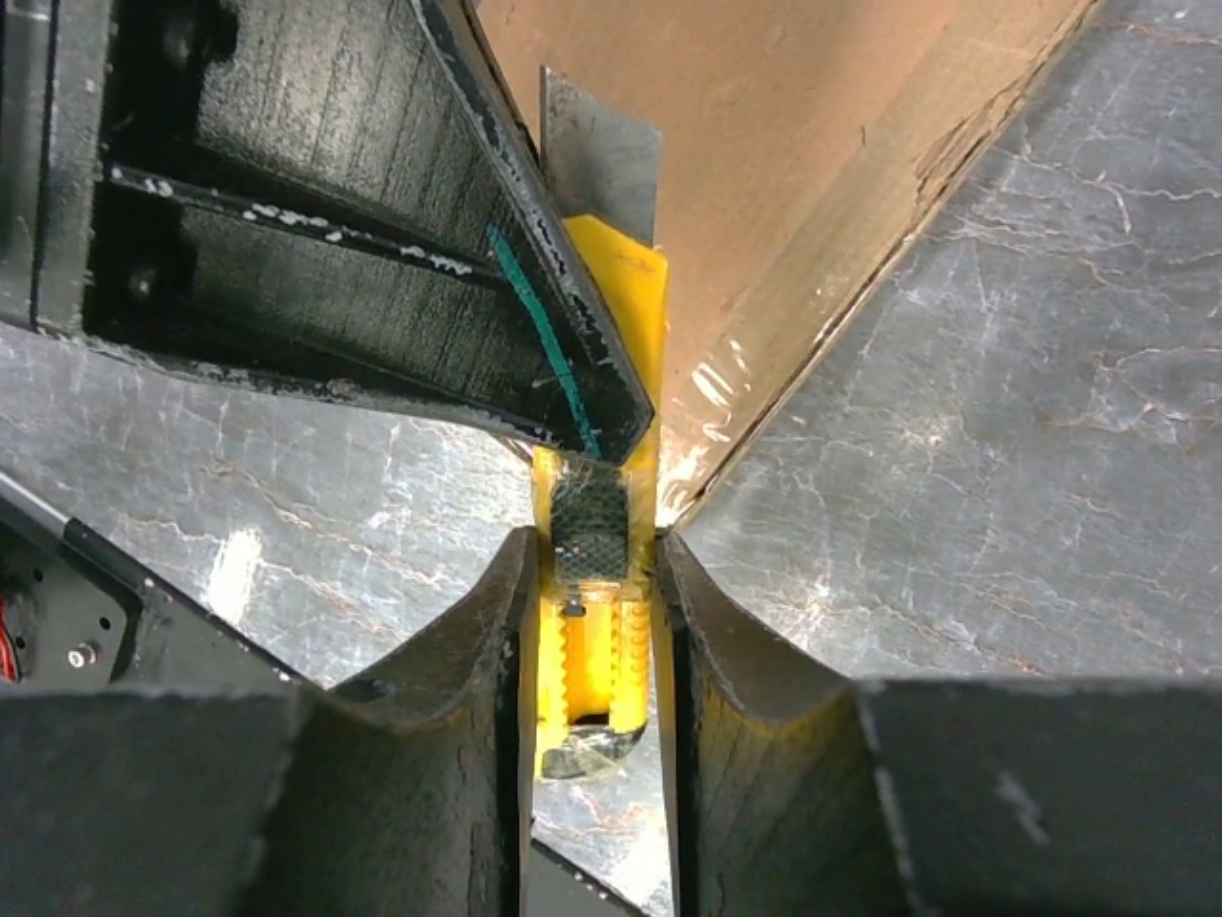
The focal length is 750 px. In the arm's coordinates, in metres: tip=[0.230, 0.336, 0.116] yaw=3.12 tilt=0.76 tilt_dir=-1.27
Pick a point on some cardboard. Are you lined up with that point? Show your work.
Cardboard: at (821, 123)
Spot straight below the gripper: (596, 551)
Error right in the image ≈ 0.040 m
Error up in the image ≈ 0.093 m
Image right, in the arm's axes = (cos(yaw), sin(yaw)) = (cos(3.12), sin(3.12)) = (-1.000, 0.022)
Image up, in the arm's axes = (-sin(yaw), cos(yaw)) = (-0.022, -1.000)
Move = error right × image right + error up × image up = 0.040 × (-1.000, 0.022) + 0.093 × (-0.022, -1.000) = (-0.042, -0.092) m
Target = tip + move = (0.230, 0.336) + (-0.042, -0.092) = (0.188, 0.244) m
Distance to move = √((-0.042)² + (-0.092)²) = 0.101 m
Lined up (within 0.02 m)? 0.101 ≥ 0.02, so no
